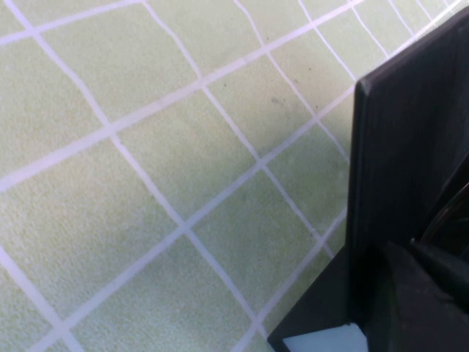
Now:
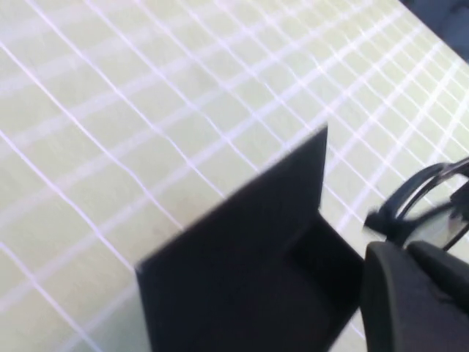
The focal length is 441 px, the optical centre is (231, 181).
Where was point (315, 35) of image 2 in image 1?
out of view
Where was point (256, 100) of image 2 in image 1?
out of view
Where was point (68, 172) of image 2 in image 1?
out of view
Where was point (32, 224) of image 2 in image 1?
[112, 52]
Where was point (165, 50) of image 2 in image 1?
out of view
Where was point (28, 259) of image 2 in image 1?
[107, 104]
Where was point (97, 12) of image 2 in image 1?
out of view
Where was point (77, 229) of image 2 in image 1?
[176, 77]
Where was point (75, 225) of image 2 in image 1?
[174, 70]
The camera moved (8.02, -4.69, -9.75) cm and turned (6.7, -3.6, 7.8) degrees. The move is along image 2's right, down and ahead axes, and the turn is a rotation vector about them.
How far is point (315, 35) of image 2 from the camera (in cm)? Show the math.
Same point in image 1: out of view, so can't triangulate
Estimated depth ≈ 53.1 cm
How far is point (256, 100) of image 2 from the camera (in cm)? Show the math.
Same point in image 1: out of view, so can't triangulate
Estimated depth ≈ 41.6 cm
